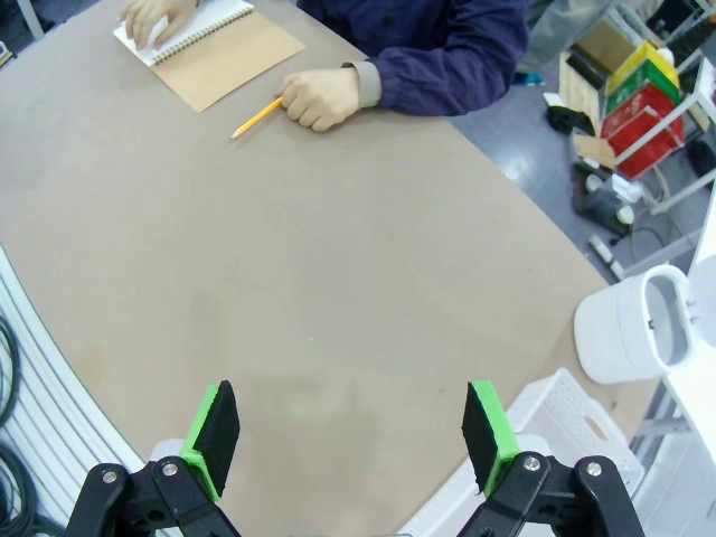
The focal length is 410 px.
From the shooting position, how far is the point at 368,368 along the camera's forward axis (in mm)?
443

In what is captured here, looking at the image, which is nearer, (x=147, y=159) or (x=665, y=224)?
(x=147, y=159)

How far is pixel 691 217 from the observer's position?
1.891m

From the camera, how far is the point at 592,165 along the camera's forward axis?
65.82 inches

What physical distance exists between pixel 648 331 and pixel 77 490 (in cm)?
78.6

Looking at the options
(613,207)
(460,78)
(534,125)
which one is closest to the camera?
(460,78)

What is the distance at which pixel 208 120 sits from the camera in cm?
49.6

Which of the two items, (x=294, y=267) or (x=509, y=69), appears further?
(x=509, y=69)

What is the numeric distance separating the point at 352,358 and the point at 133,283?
26.6cm

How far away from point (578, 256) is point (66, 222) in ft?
2.331

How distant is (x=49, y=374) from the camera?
0.478m

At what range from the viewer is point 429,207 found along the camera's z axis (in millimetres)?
518

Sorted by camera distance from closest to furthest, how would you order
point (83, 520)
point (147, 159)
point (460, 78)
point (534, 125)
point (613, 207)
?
point (83, 520), point (147, 159), point (460, 78), point (613, 207), point (534, 125)

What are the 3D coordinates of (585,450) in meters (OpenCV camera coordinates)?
(0.303, 0.229, 0.453)

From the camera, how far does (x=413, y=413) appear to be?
17.23 inches

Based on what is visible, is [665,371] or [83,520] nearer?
[83,520]

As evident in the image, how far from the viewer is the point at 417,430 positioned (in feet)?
1.420

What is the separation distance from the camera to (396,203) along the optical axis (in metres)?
0.510

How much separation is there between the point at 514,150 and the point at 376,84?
4.678ft

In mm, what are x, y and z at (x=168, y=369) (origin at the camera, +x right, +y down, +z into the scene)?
(-206, 98, 401)

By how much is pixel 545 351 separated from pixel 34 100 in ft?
2.811

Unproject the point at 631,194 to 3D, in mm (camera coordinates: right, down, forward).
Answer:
(1192, -372, 1480)

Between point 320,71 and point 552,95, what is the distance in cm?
184.5
